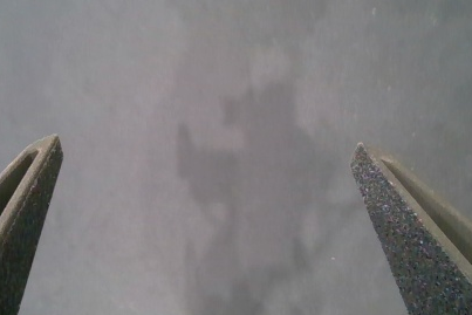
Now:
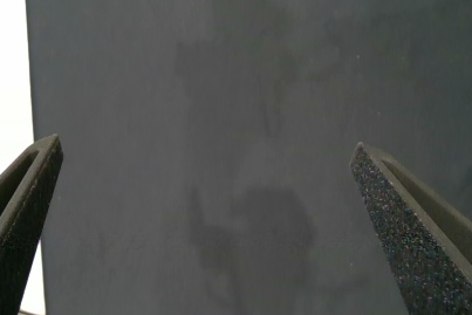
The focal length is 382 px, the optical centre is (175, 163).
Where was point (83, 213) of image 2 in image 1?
hidden
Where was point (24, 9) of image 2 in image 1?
out of view
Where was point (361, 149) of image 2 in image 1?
on the gripper
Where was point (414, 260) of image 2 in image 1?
on the gripper
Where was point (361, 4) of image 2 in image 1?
out of view
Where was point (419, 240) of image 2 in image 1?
on the gripper
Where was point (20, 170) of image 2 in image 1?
on the gripper
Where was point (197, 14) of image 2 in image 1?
out of view
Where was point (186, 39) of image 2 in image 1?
out of view
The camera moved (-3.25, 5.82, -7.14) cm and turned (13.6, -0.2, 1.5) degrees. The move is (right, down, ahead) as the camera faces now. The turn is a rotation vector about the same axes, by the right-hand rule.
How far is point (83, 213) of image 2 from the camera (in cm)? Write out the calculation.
Match in image 1: hidden, so can't triangulate
Estimated depth ~ 45.6 cm
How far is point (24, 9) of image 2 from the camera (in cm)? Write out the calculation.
Match in image 1: out of view, so can't triangulate
Estimated depth ~ 48.1 cm
